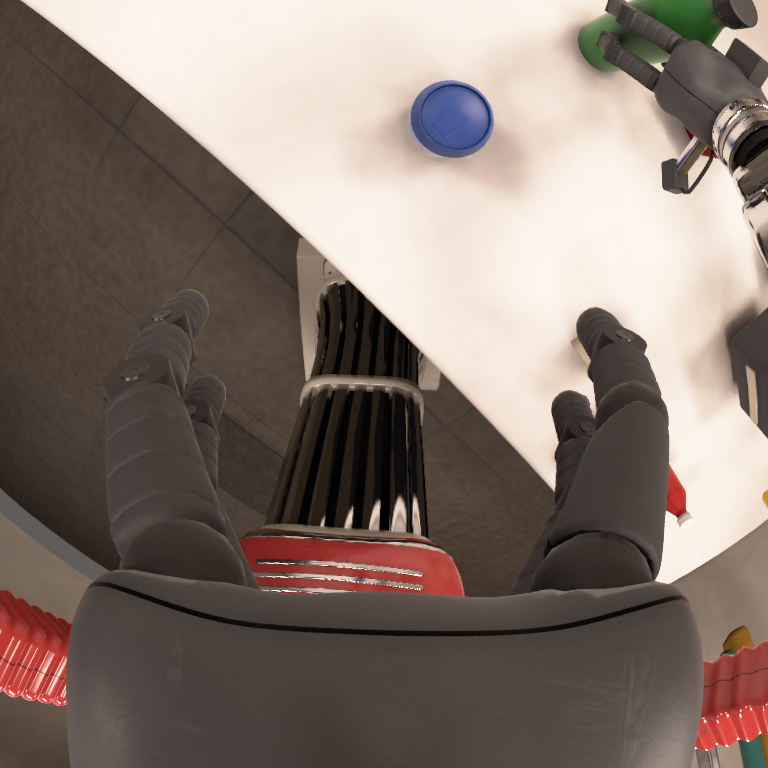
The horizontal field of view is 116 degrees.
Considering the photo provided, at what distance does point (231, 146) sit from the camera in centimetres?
33.7

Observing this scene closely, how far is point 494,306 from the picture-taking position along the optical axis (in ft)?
1.45

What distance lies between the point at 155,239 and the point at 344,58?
1224 millimetres

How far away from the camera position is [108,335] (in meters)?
1.41

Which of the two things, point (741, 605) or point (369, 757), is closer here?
point (369, 757)

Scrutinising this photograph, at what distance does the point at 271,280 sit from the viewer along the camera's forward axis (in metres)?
1.28

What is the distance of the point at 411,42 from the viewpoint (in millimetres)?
273

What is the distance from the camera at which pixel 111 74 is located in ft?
2.58

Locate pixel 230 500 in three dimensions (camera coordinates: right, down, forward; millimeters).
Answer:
(-887, 673, 2008)

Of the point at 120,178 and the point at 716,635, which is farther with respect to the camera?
the point at 716,635

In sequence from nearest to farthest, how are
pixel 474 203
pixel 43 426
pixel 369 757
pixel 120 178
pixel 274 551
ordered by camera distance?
pixel 369 757 → pixel 474 203 → pixel 274 551 → pixel 120 178 → pixel 43 426

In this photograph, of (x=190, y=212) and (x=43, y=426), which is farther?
(x=43, y=426)

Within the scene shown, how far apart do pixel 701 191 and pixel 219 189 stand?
4.245 ft

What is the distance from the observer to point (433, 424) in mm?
1629

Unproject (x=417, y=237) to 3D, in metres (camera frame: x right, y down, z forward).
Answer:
(0.037, -0.161, 0.397)

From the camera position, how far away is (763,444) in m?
0.58

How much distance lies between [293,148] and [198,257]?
107.6 cm

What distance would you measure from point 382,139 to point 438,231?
0.388ft

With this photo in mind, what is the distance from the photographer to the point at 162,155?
99.8cm

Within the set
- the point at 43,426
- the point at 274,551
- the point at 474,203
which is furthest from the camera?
the point at 43,426

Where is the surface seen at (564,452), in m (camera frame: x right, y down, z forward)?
(0.061, 0.023, 0.117)

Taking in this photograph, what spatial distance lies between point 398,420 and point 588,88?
1.922 feet

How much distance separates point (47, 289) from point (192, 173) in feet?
3.29
